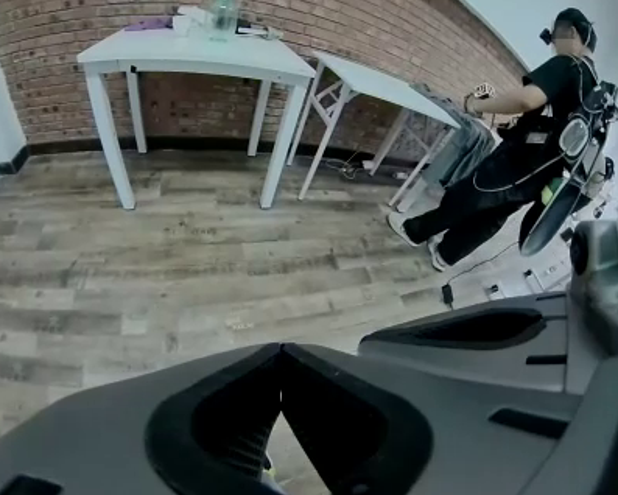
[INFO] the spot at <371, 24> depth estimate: 103 centimeters.
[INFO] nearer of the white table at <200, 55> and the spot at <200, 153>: The white table at <200, 55>.
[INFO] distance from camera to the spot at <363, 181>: 179 centimeters.
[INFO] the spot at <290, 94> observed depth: 79 centimeters.
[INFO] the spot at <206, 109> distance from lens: 119 centimeters.
